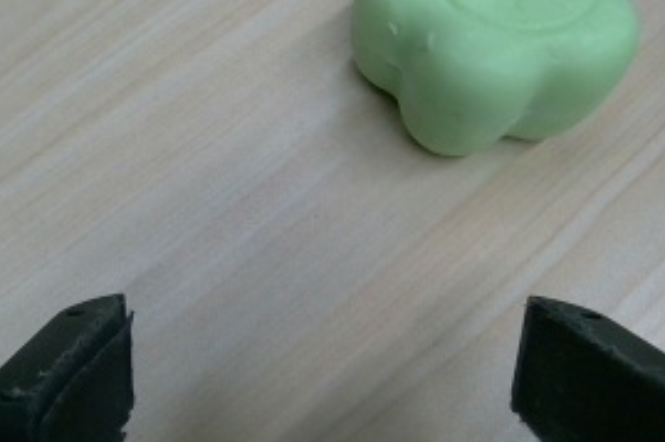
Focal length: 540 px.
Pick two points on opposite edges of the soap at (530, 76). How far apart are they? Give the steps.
Actual span ≈ 5.8 cm
Edges: (367, 76), (621, 76)
Span in pixels = 621 - 367 = 254 px
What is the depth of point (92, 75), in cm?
15.0
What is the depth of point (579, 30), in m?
0.11
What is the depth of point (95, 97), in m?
0.15
